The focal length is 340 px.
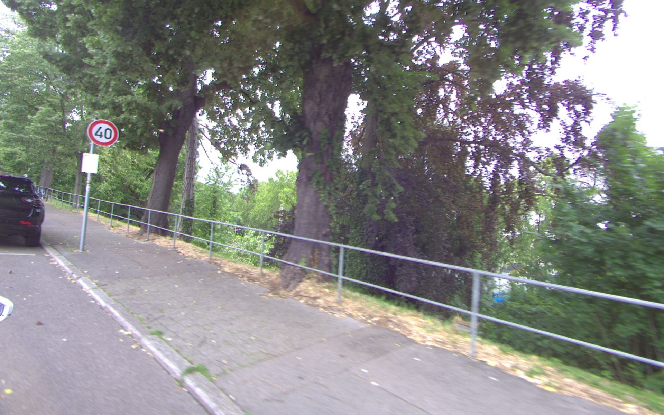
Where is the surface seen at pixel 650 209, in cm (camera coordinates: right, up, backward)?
(420, 9, -452)

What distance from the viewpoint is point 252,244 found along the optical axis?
1012 inches

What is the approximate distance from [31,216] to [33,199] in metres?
0.37

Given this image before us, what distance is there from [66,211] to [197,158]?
7.41 metres

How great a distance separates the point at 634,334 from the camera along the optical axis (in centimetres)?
418

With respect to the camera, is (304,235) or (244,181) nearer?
(304,235)

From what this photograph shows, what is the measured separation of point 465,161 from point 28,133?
20.6 metres

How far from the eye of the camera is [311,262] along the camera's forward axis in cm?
589

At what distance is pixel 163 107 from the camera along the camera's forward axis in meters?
11.4

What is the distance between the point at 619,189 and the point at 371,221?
6131 mm

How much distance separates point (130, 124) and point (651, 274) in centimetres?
1259

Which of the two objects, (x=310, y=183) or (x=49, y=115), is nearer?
(x=310, y=183)

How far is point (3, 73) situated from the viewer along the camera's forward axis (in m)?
16.4

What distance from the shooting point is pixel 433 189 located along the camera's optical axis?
39.3ft

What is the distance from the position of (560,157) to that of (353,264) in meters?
6.57

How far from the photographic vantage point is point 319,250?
5.93 meters

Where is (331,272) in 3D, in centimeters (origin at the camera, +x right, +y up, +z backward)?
(-3, -97, -617)

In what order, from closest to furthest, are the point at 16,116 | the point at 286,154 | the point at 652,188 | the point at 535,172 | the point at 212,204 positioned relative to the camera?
the point at 652,188 → the point at 286,154 → the point at 535,172 → the point at 16,116 → the point at 212,204

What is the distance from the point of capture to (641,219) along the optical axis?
4.58 metres

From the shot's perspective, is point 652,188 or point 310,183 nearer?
point 652,188

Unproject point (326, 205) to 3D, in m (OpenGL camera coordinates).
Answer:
(-0.11, 0.19, -6.02)

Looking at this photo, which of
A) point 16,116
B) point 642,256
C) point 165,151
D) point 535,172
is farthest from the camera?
point 16,116

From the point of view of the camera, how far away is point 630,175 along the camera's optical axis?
4417 millimetres
